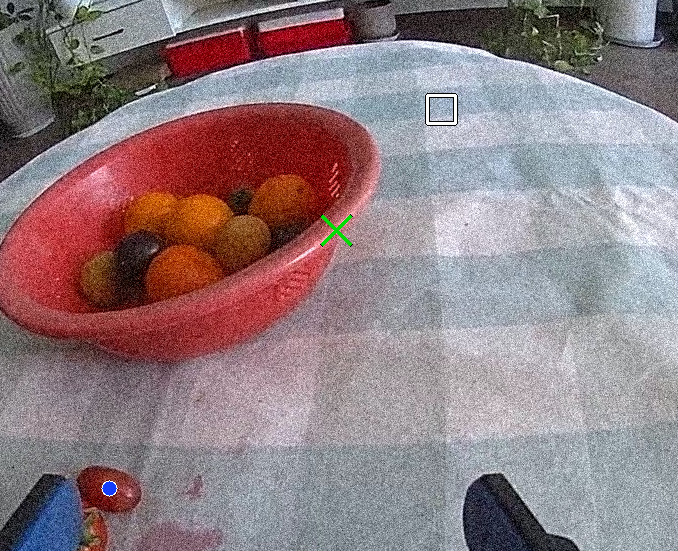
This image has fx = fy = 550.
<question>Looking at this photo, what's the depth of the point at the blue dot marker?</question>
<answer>18.2 cm</answer>
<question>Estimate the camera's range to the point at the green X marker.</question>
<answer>20.2 cm</answer>
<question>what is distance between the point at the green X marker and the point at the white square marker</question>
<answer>24.2 cm</answer>
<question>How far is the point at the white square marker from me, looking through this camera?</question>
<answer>40.2 cm</answer>
